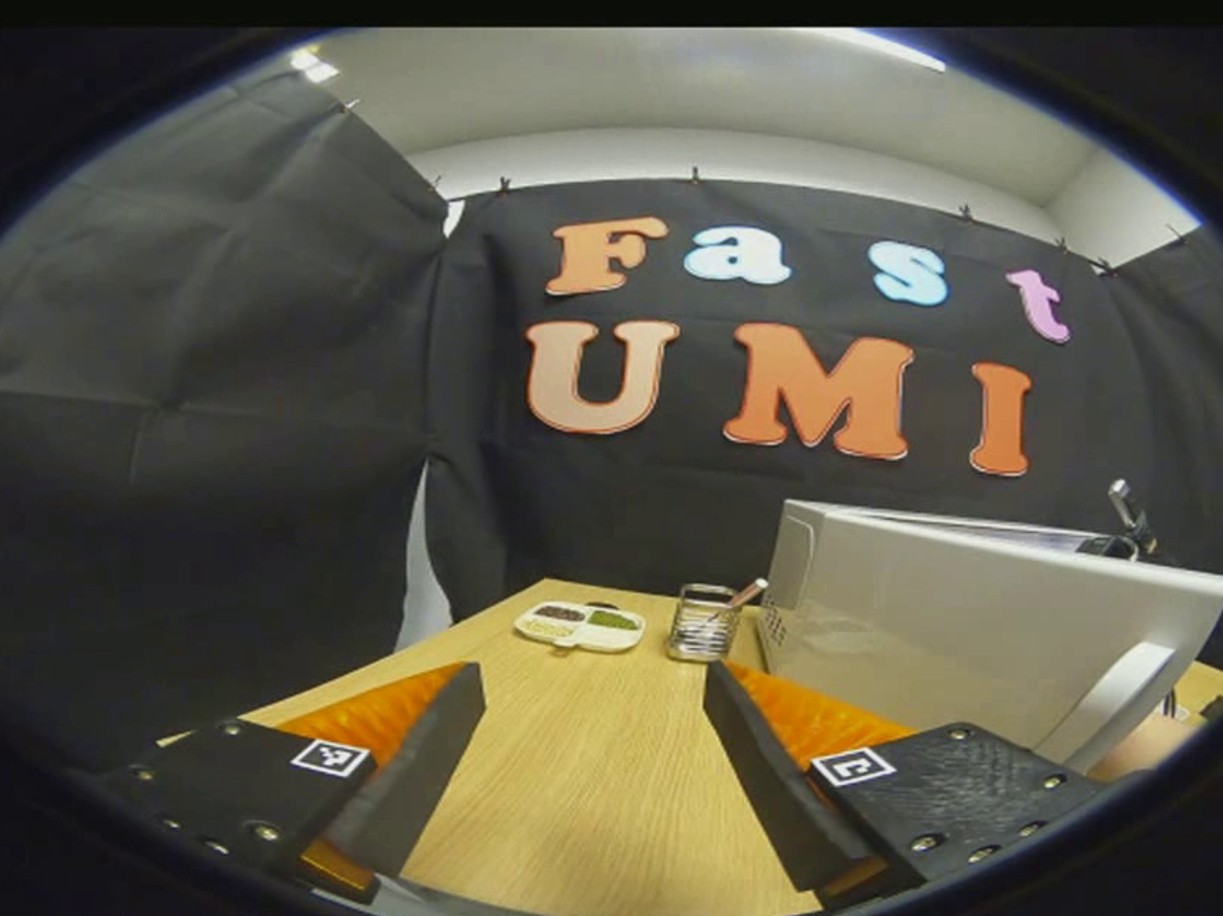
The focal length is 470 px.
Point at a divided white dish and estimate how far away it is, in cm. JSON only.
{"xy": [579, 625], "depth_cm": 62.4}
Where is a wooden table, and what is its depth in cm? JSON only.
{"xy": [575, 790], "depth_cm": 27.0}
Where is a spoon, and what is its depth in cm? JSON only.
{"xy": [750, 594], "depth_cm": 48.2}
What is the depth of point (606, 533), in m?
0.937
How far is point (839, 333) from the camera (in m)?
0.788
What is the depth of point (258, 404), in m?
0.648
